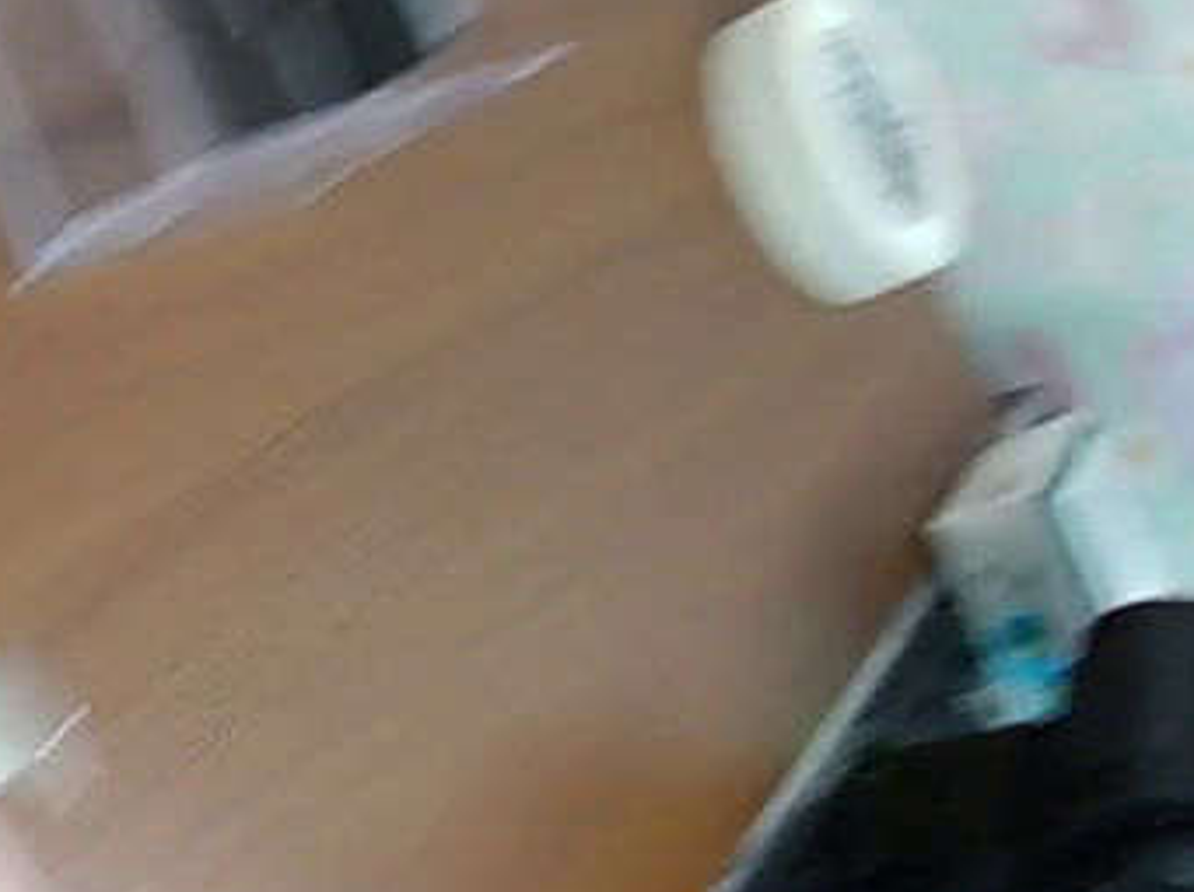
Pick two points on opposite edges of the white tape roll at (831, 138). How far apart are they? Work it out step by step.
Physical size ≈ 11.3 cm
Edge pixels: (767, 2), (908, 284)
Size in the image = sqrt((908 - 767)^2 + (284 - 2)^2) = 315 px
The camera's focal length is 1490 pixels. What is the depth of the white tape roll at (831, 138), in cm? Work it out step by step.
Depth = focal length * physical size / size in the image = 1490 * 11.3 / 315 = 53.5 cm
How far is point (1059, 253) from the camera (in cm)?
63.6
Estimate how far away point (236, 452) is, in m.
0.311
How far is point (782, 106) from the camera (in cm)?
48.6
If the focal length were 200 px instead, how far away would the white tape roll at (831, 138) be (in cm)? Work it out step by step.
Depth = focal length * physical size / size in the image = 200 * 11.3 / 315 = 7.2 cm
